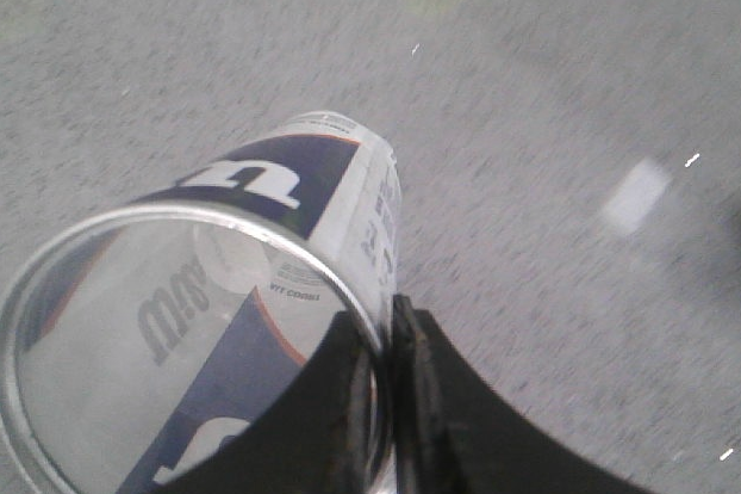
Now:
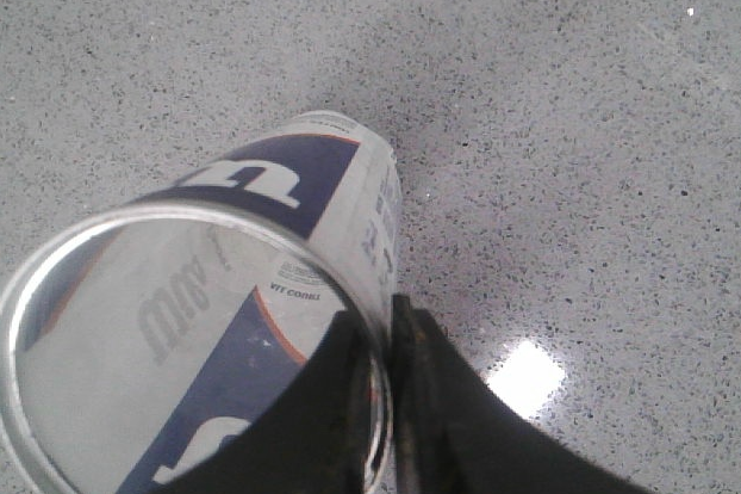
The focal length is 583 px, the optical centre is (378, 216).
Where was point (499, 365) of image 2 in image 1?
hidden
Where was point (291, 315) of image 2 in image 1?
moved
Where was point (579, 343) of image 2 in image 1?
hidden
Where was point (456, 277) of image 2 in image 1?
hidden
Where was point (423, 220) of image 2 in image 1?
hidden
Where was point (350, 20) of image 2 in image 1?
hidden
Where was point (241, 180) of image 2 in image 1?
on the gripper
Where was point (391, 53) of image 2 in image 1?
hidden
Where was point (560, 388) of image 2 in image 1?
out of view
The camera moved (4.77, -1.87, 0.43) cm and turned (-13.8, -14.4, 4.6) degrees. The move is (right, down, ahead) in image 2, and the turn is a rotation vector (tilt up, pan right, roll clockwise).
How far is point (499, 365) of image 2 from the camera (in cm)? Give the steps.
Same point in image 1: hidden, so can't triangulate
Depth ≈ 29.9 cm
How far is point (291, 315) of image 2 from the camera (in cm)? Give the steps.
Same point in image 1: it moved, so can't triangulate
Depth ≈ 18.5 cm
